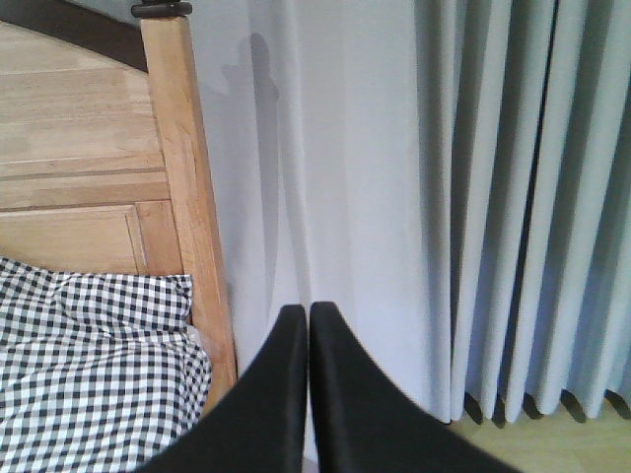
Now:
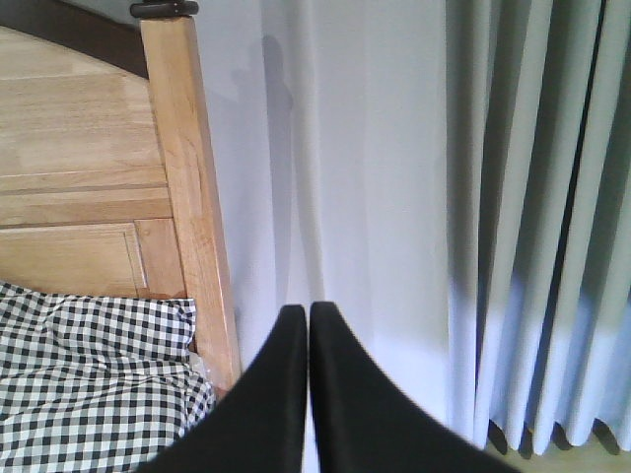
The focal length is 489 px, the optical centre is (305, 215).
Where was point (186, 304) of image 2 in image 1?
[183, 279]
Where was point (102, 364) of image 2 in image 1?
[106, 333]
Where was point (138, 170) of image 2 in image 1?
[138, 156]
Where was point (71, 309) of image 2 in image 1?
[77, 285]
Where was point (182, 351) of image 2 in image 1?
[180, 322]
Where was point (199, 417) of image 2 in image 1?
[196, 380]
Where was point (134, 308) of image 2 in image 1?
[135, 284]
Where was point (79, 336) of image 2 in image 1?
[85, 308]
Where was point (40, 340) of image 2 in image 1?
[50, 311]
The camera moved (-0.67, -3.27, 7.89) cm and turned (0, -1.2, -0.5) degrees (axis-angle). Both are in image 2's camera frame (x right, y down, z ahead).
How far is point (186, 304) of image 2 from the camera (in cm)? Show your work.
Match in image 1: (183, 279)
Lens distortion: small
Without the rotation = (183, 279) rotated by (0, 1.2, 0.5) degrees = (193, 278)
Shift in y = 278 − 304 = -26 px
Pixels from centre = 278 − 215 = 63 px
Depth = (focal length × move down − pixels from centre × move ahead) ÷ shift = (489 × (-3.27) − 63 × 7.89) ÷ (-26) = (-1599.03 − 497.07) ÷ (-26) = -2096.1 ÷ (-26) = 80.6 cm
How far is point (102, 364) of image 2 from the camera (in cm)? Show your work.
Match in image 1: (106, 333)
Lens distortion: small
Without the rotation = (106, 333) rotated by (0, 1.2, 0.5) degrees = (117, 330)
Shift in y = 330 − 364 = -34 px
Pixels from centre = 330 − 215 = 115 px
Depth = (focal length × move down − pixels from centre × move ahead) ÷ shift = (489 × (-3.27) − 115 × 7.89) ÷ (-34) = (-1599.03 − 907.35) ÷ (-34) = -2506.38 ÷ (-34) = 73.7 cm
